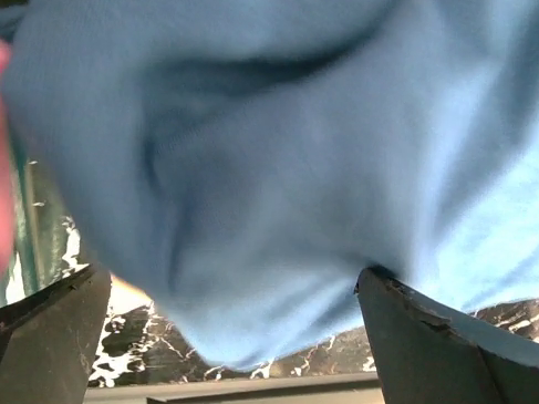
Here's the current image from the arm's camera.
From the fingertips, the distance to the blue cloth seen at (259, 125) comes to 6 cm.
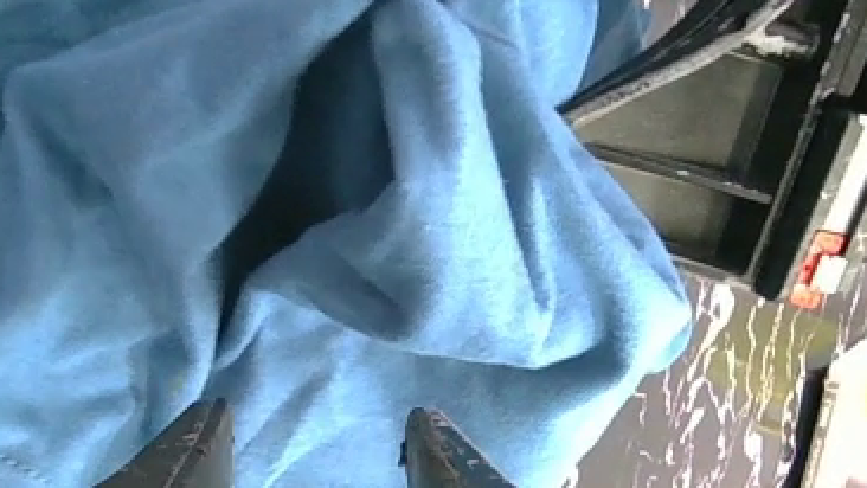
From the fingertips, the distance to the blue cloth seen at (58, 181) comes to 6 cm.
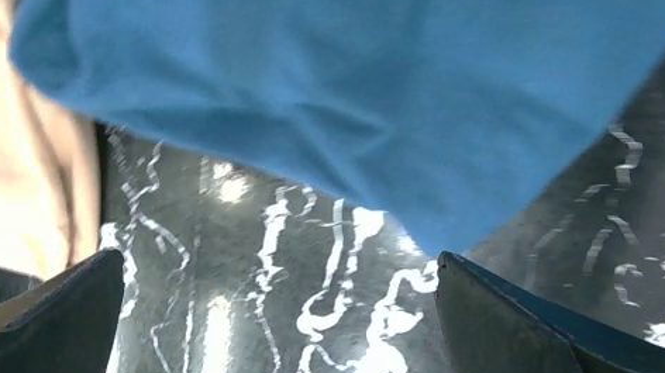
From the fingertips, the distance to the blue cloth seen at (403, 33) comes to 10 cm.
